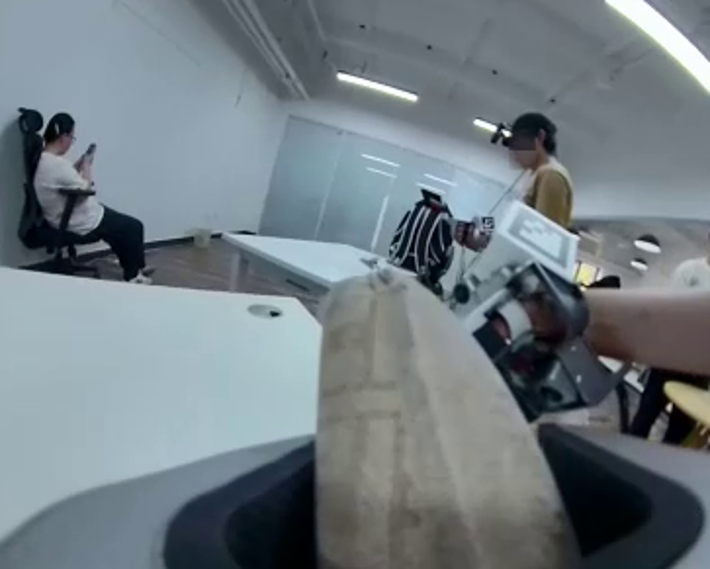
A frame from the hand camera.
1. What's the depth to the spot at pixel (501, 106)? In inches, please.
164.8 inches
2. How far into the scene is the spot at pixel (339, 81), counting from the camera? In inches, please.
180.0 inches
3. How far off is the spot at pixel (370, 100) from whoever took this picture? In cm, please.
458.0 centimetres
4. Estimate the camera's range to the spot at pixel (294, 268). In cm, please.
99.1 centimetres
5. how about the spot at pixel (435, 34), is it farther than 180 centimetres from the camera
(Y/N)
Y
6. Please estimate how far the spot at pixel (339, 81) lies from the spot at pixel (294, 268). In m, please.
4.949 metres
